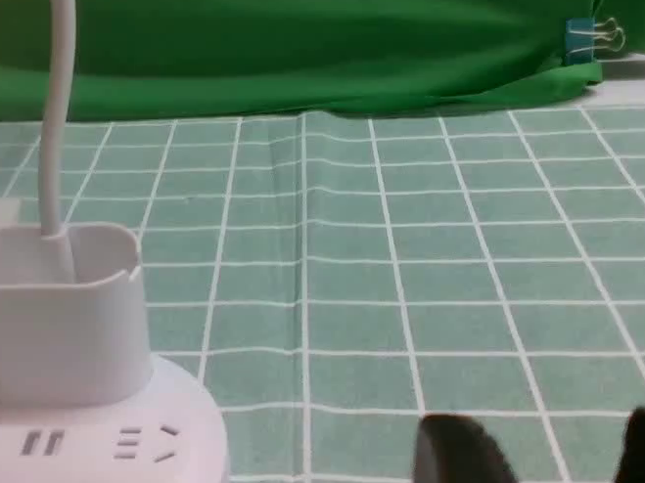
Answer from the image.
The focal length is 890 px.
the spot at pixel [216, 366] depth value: 40 cm.
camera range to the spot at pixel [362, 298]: 45 cm.
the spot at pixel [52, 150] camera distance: 31 cm.
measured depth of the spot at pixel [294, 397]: 39 cm.
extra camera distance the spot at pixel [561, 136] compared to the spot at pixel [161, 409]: 26 cm.
